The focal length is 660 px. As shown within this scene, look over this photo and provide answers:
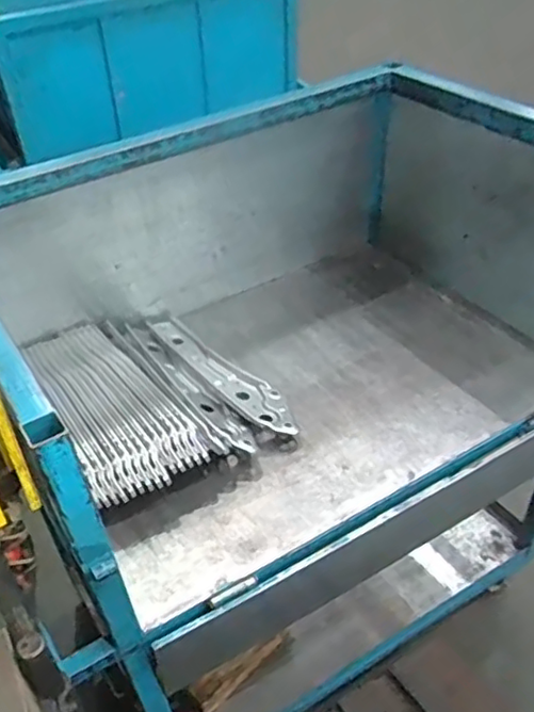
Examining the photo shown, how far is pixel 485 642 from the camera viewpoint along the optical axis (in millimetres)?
1580

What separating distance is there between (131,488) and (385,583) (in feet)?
2.828

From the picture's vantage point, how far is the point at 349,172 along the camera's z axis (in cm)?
160.2

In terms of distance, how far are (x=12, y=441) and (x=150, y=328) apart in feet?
2.772

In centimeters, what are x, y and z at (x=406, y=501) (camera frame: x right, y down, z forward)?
(22.9, 24.0, 107.8)

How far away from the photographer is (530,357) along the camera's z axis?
135.0 cm

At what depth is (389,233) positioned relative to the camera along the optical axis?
164.3 cm

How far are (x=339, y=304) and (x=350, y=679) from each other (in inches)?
33.03

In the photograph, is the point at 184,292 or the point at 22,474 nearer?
the point at 22,474

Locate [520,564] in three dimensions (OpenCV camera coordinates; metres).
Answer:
(0.646, 0.533, 1.673)

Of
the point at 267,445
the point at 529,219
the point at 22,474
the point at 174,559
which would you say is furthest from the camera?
the point at 529,219

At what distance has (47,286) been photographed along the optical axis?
130.7 centimetres

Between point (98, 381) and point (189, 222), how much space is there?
1.460ft

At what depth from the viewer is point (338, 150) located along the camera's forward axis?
5.200 feet

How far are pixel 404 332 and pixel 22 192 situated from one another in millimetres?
783

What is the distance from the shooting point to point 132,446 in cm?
102.9

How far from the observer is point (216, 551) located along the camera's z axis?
989 mm

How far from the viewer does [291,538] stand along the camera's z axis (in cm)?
100.6

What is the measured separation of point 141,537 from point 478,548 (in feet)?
3.228

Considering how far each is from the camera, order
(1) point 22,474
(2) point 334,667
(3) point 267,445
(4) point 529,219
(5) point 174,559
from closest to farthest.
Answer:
(1) point 22,474
(5) point 174,559
(3) point 267,445
(4) point 529,219
(2) point 334,667

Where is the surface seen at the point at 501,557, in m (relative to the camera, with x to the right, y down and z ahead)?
(0.587, 0.508, 1.643)

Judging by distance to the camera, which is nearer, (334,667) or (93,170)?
(93,170)

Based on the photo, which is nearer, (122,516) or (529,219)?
(122,516)
